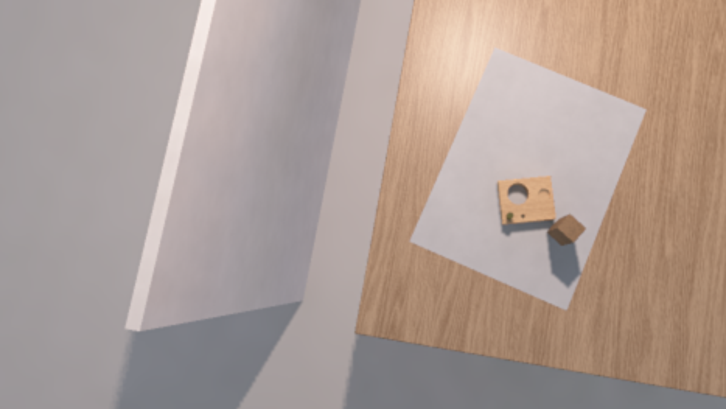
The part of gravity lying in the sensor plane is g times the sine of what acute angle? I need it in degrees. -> 9°
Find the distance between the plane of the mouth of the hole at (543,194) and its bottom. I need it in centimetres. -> 0.6 cm
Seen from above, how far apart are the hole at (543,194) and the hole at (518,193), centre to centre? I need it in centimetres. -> 4.6 cm
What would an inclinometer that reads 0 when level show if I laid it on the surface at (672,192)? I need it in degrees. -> 0°
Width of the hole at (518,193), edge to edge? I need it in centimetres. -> 3.9 cm
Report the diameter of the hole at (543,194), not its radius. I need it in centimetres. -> 2.2 cm
